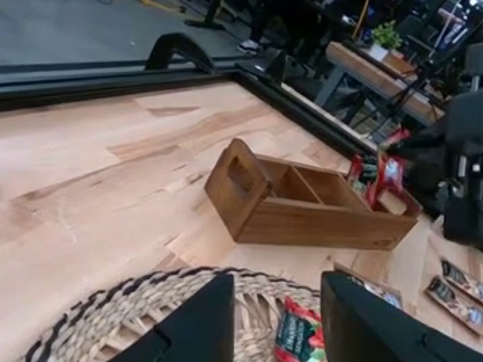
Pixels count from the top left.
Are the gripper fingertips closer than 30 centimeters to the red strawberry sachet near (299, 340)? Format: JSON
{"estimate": true}
